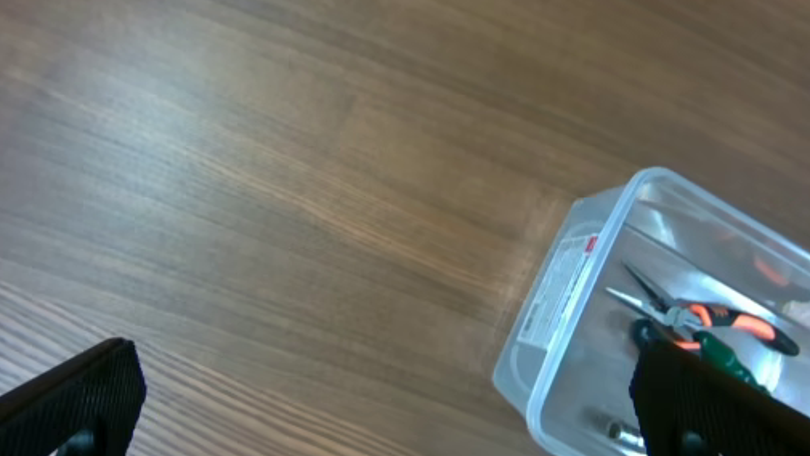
Do you know how far the fingertips are from the container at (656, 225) in millimeters?

approx. 395 mm

Report the distance the pliers lies ahead of the fingertips along the gripper's heading. Report lengths in millimeters.

approx. 253 mm

left/right distance from the fingertips to the pliers
Report lengths in millimeters.

233 mm to the right

